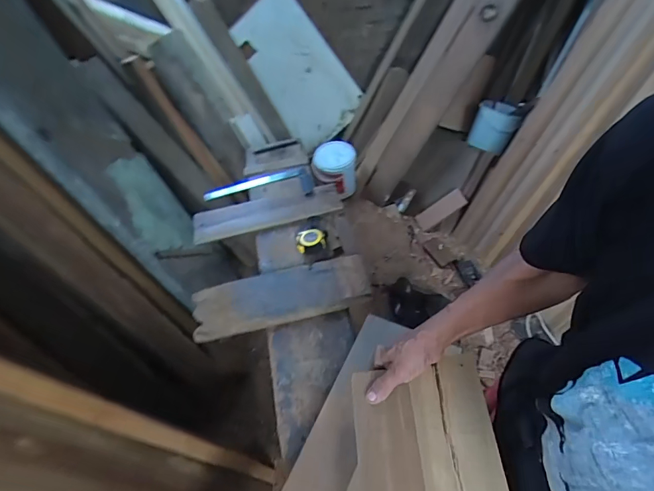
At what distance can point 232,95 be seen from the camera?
1.492m

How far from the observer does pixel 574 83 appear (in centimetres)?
135.4

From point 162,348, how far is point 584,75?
1576mm

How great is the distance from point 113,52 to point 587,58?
59.41 inches

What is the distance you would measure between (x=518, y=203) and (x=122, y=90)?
143.1 cm

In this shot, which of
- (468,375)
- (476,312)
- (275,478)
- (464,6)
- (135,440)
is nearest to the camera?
(476,312)

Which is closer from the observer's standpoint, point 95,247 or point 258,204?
point 95,247

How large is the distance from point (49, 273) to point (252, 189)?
0.515 meters

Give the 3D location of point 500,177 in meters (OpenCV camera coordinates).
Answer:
(0.700, -0.275, 1.594)

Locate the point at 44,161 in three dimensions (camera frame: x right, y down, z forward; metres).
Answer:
(-0.597, -0.178, 0.844)

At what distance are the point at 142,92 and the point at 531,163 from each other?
138.0 cm

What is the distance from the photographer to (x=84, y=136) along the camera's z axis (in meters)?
0.871

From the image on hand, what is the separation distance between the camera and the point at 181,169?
125.4cm

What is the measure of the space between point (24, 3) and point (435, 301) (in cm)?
130.7

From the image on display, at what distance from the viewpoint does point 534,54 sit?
2.012m

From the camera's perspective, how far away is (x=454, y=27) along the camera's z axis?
184.7 centimetres

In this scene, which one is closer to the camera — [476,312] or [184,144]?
[476,312]

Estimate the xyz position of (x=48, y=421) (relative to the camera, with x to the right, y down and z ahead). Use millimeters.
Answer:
(-418, 265, 602)

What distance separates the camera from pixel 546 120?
1404mm

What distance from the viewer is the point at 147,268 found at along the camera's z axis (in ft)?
3.556

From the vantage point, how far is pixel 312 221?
1.008m

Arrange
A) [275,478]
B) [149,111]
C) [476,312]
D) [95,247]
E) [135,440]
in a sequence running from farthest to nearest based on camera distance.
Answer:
[149,111], [275,478], [95,247], [135,440], [476,312]

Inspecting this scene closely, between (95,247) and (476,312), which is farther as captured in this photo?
(95,247)
